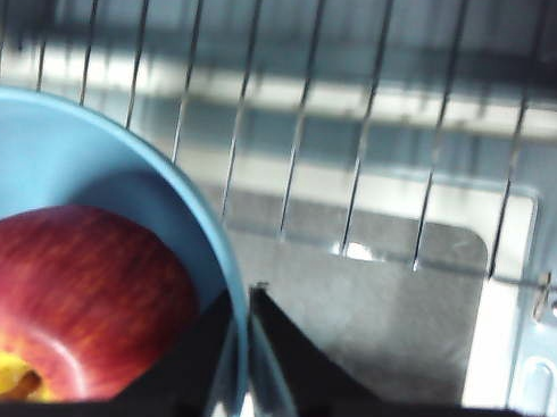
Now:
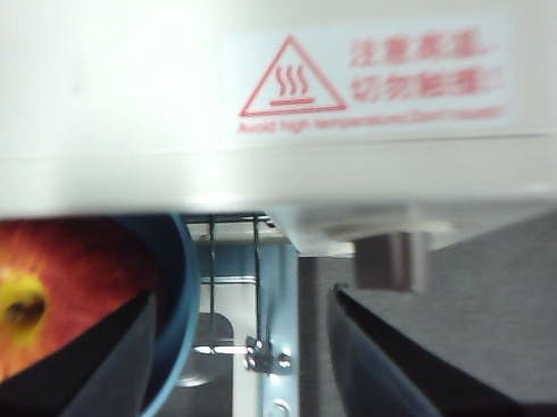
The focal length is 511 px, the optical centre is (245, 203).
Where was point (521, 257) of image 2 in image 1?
out of view
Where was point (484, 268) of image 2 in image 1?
out of view
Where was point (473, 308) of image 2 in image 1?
out of view
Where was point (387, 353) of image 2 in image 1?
on the gripper
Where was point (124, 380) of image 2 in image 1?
on the gripper
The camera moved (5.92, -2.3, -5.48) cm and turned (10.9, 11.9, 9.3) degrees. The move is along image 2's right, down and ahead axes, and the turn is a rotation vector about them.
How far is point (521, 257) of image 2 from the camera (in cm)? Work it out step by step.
Match in image 1: out of view, so can't triangulate
Depth by eye ≈ 29.0 cm
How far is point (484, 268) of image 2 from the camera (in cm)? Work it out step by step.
Match in image 1: out of view, so can't triangulate
Depth by eye ≈ 29.2 cm
